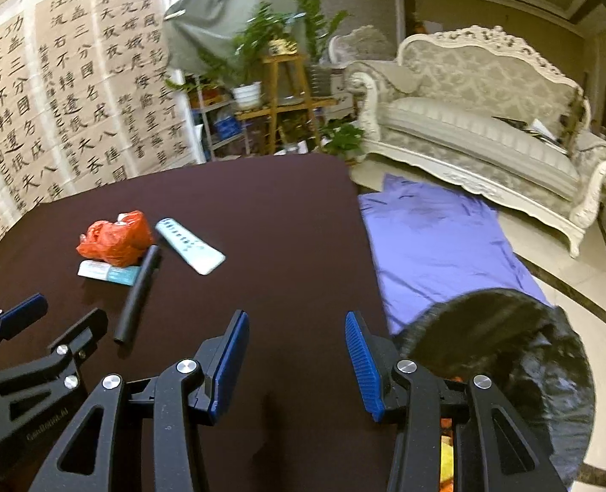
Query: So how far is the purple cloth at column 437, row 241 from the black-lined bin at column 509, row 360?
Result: 0.942 m
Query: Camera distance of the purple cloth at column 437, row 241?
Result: 1.090 m
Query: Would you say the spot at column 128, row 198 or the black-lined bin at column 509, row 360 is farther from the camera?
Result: the spot at column 128, row 198
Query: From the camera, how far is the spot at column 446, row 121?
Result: 1.161 m
